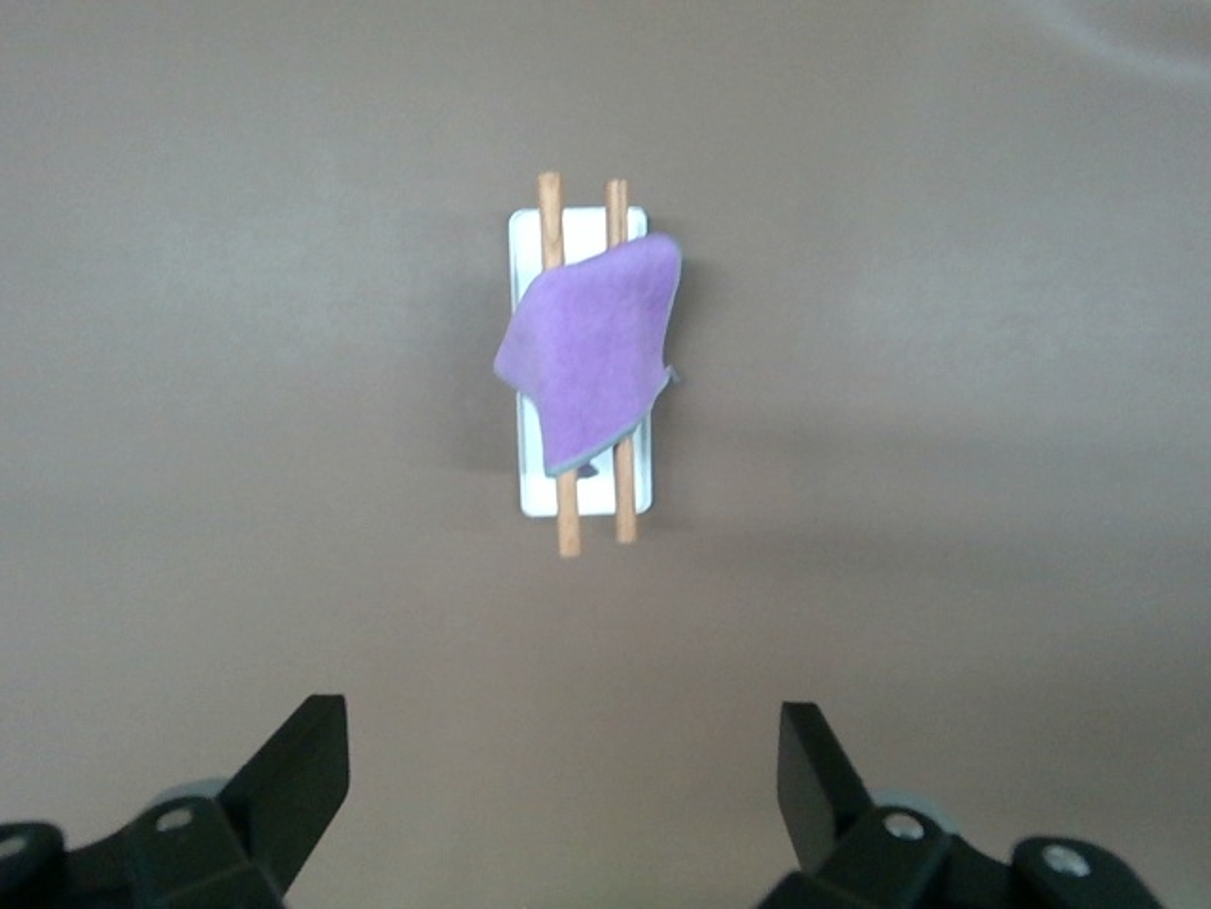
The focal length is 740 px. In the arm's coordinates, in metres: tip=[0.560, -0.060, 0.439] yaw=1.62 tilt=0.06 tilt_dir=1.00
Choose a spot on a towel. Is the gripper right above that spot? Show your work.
Towel: at (593, 351)
Where the gripper would land: (572, 500)
Error right in the image ≈ 0.015 m
Error up in the image ≈ 0.095 m
Image right, in the arm's axes = (cos(yaw), sin(yaw)) = (cos(1.62), sin(1.62)) = (-0.049, 0.999)
Image up, in the arm's axes = (-sin(yaw), cos(yaw)) = (-0.999, -0.049)
Move = error right × image right + error up × image up = 0.015 × (-0.049, 0.999) + 0.095 × (-0.999, -0.049) = (-0.096, 0.010) m
Target = tip + move = (0.560, -0.060) + (-0.096, 0.010) = (0.464, -0.050) m
Distance to move = √((-0.096)² + 0.010²) = 0.097 m
Lined up (within 0.02 m)? 0.097 ≥ 0.02, so no
